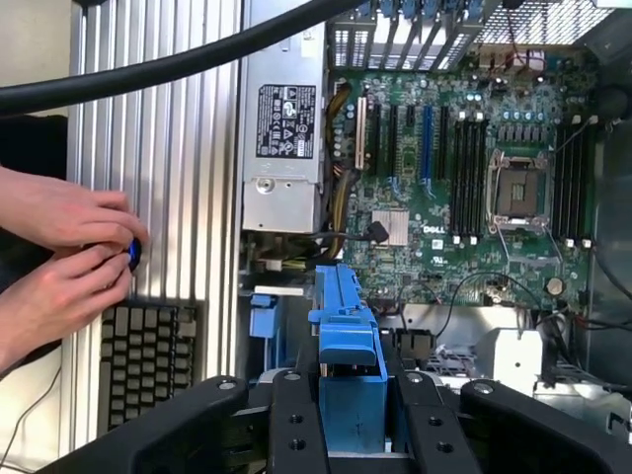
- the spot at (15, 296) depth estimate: 38.0 cm
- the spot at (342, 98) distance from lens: 41.8 cm
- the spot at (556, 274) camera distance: 48.0 cm
